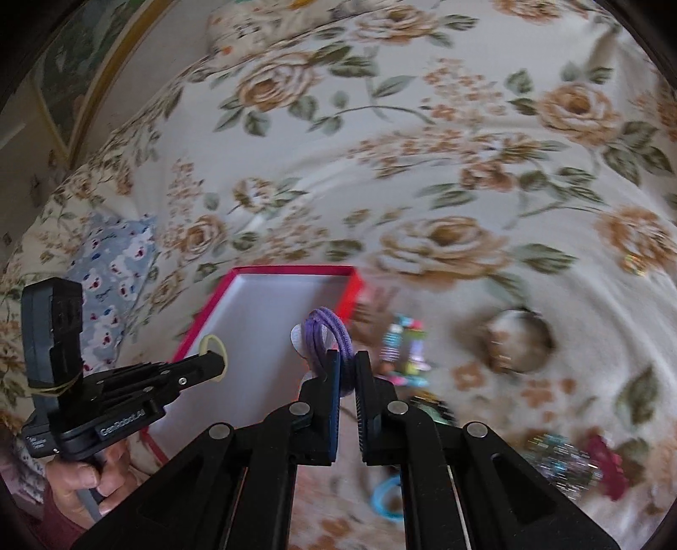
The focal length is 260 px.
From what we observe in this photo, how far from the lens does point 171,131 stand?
0.445 meters

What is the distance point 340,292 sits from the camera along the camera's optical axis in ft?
0.953

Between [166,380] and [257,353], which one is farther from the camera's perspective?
[257,353]

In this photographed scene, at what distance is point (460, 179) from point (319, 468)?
1.292 ft

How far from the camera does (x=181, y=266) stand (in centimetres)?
56.4

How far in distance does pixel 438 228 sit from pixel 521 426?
230 millimetres

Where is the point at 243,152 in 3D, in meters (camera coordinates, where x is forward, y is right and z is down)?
(0.462, -0.209, -0.285)

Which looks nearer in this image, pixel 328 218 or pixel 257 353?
pixel 257 353

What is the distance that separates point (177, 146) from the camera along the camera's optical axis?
1.528ft

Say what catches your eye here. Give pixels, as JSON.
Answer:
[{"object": "purple hair tie", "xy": [328, 334]}]

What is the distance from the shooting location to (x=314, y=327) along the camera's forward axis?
14.2 centimetres

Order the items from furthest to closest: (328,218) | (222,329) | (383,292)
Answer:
1. (328,218)
2. (222,329)
3. (383,292)

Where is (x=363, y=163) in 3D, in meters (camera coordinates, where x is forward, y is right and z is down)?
(0.443, 0.036, -0.233)

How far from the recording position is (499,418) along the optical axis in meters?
0.147

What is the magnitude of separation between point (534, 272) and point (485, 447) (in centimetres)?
21.3

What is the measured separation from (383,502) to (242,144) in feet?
1.973

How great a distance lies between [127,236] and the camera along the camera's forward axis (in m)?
0.579

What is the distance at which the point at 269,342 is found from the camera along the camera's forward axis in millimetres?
288
